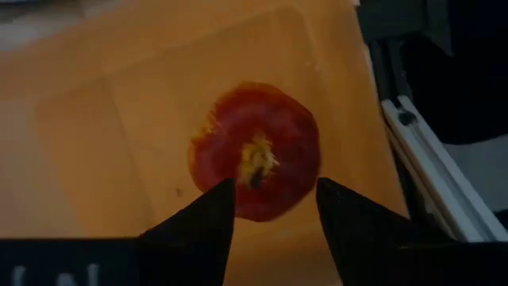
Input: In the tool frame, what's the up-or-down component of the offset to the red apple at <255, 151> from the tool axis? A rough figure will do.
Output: Up by 1 cm
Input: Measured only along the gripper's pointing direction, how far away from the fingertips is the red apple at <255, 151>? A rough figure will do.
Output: 2 cm
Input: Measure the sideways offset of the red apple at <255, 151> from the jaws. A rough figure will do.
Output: Left by 1 cm
